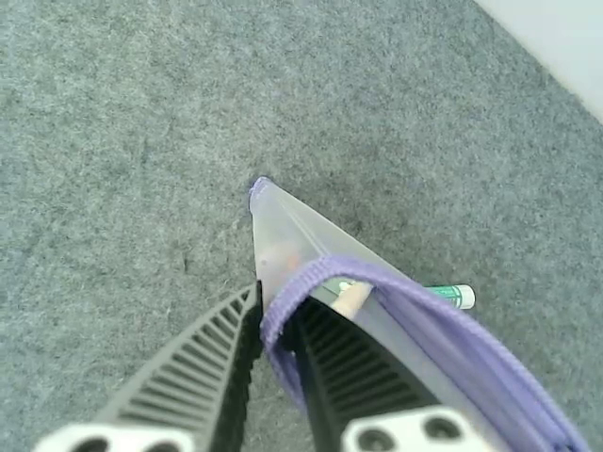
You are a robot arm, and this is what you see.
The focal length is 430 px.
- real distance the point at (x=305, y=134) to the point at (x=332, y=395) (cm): 19.8
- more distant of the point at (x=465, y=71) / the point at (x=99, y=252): point at (x=465, y=71)
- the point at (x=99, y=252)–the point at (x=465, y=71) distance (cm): 25.9
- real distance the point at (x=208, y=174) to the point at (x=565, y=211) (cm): 26.7
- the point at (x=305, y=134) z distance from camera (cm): 26.8
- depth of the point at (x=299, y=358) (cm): 11.6
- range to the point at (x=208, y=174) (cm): 25.6
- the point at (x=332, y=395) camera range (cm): 9.2
